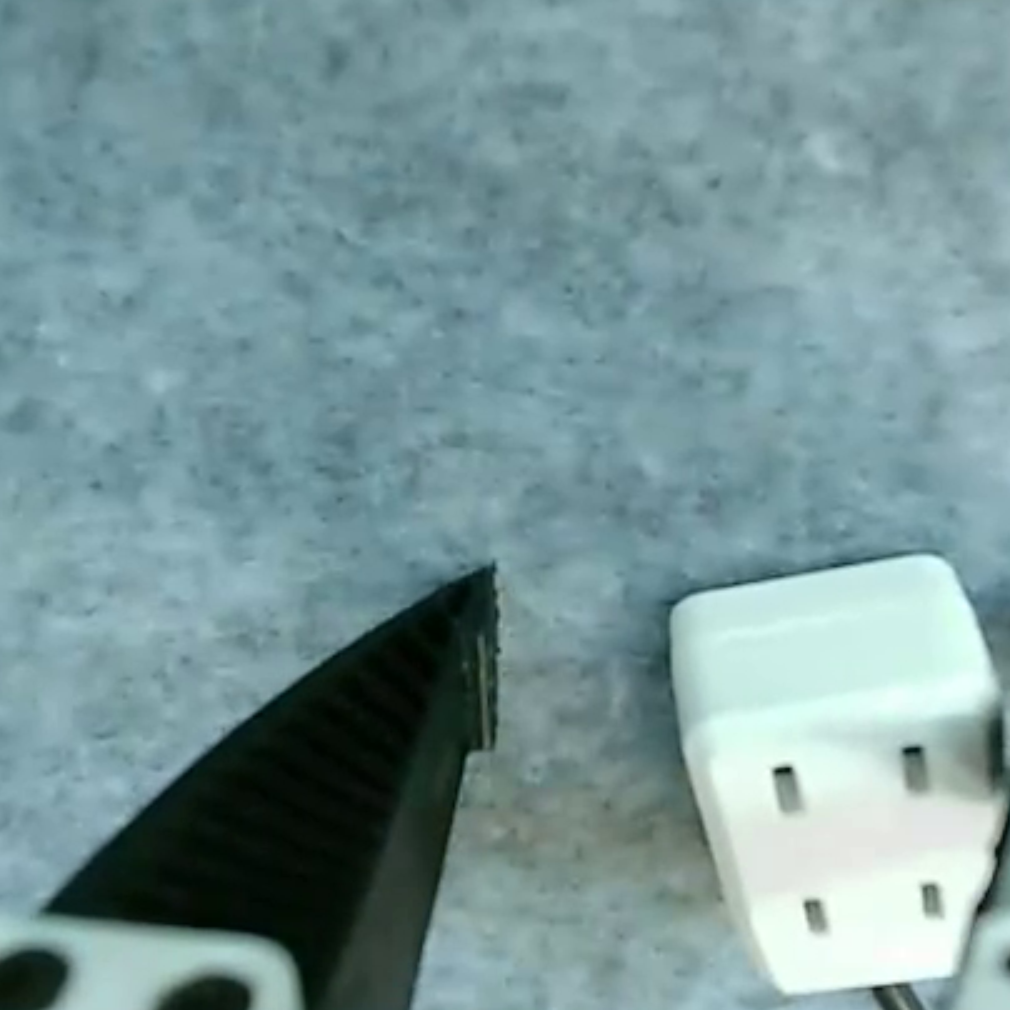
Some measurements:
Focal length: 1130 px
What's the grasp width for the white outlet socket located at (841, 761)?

Maybe 2.9 centimetres.

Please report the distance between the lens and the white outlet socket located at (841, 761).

Roughly 10.5 centimetres.

